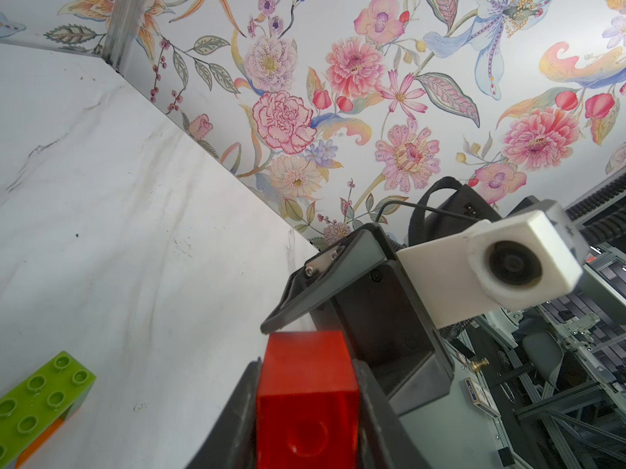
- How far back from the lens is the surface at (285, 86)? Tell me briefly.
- That's 596 mm.
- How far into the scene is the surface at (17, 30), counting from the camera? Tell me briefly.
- It's roughly 457 mm from the lens.
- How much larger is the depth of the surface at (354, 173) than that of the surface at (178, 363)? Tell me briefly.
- Just about 345 mm.
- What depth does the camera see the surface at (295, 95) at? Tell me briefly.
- Estimated at 599 mm.
